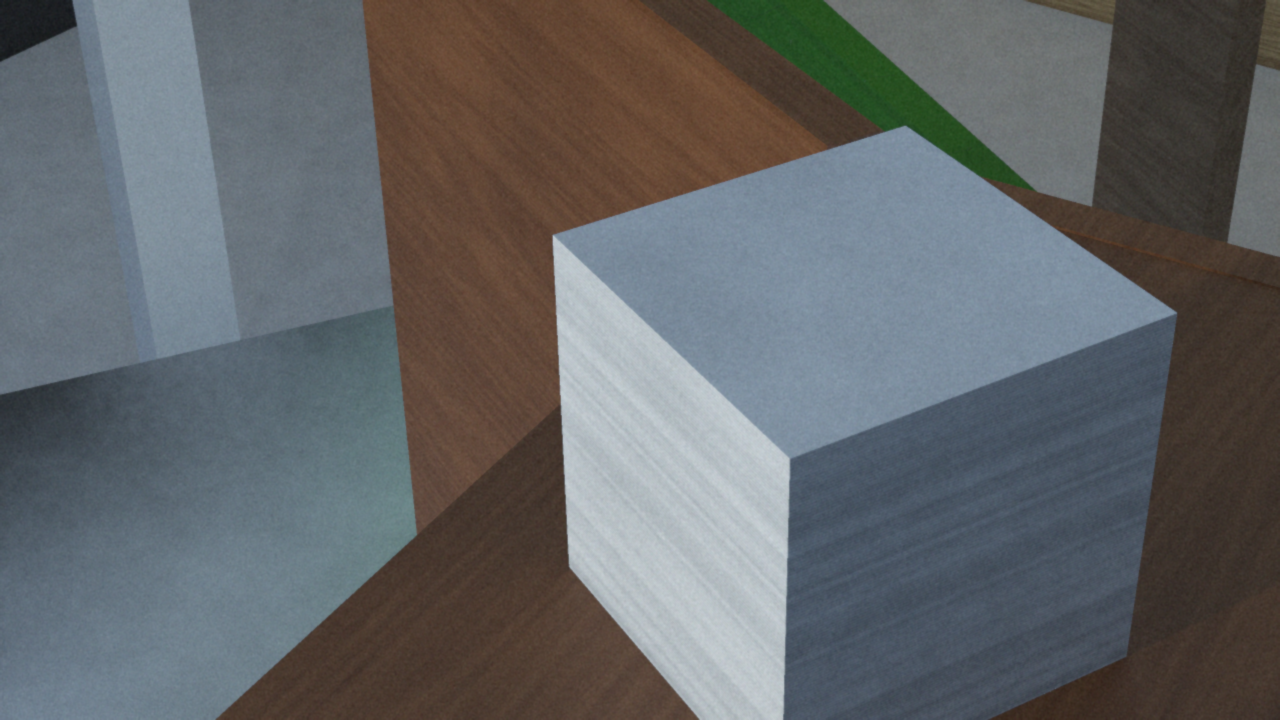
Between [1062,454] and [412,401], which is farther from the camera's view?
[412,401]

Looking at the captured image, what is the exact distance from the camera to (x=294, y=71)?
3224 mm

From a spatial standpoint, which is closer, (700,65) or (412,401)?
(700,65)

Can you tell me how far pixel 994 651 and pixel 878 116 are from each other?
29.36 inches

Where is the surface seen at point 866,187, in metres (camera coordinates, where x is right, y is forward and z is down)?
(0.029, 0.268, -0.022)

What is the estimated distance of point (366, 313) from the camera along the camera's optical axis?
121.8 centimetres

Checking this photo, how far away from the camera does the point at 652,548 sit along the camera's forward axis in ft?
0.861

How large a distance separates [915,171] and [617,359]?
0.048 m

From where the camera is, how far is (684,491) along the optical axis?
24.9 centimetres

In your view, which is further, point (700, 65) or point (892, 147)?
point (700, 65)

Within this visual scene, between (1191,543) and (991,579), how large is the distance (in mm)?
54

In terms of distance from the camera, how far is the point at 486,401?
598 millimetres

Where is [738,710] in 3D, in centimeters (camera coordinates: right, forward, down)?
(1.2, 25.4, 4.2)

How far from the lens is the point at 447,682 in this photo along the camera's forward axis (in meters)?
0.272

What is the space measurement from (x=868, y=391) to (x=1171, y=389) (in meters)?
0.106

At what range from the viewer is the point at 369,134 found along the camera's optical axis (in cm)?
305.5

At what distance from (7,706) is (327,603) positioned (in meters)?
0.152

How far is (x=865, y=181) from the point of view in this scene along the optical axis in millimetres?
270

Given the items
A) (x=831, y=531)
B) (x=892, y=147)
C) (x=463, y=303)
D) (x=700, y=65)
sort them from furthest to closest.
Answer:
(x=463, y=303)
(x=700, y=65)
(x=892, y=147)
(x=831, y=531)

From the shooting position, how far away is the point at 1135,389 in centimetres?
24.7

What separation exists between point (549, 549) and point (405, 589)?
2.1 centimetres

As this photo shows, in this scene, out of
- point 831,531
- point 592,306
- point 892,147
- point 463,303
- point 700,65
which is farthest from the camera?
point 463,303

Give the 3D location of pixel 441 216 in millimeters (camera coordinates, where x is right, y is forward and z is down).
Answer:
(-55, 587, -40)
